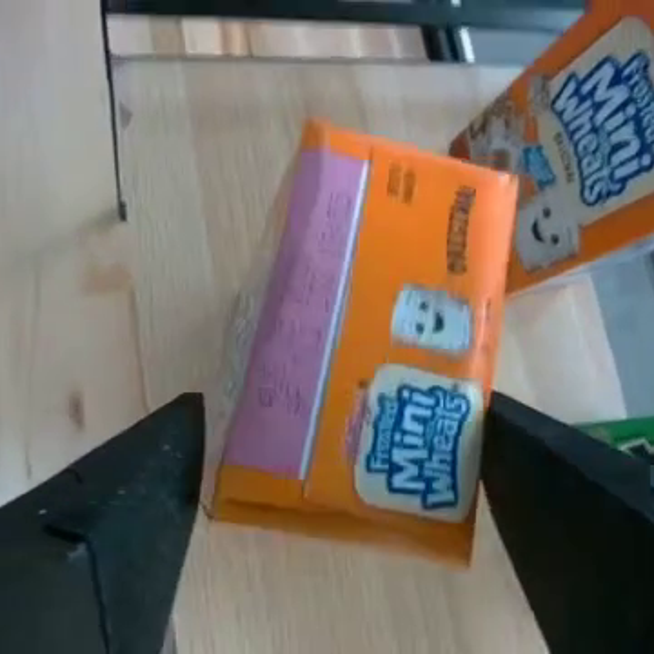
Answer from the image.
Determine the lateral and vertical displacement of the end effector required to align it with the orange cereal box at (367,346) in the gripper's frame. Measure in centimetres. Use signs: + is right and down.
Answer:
(0, -2)
